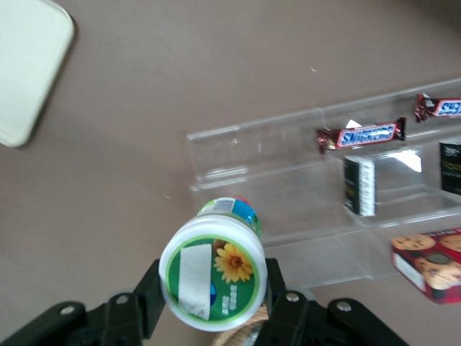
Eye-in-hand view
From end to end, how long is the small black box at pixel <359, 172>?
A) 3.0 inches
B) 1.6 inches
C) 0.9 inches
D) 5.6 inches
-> A
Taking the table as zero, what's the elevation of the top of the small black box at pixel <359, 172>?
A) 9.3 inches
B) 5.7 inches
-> B
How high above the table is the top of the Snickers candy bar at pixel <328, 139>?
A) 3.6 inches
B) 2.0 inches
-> B
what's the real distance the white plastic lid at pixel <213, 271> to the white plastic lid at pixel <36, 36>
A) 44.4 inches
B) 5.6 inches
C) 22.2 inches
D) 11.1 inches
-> C
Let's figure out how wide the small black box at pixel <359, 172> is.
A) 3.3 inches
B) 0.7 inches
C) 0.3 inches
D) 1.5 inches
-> D
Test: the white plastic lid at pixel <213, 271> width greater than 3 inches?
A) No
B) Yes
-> A
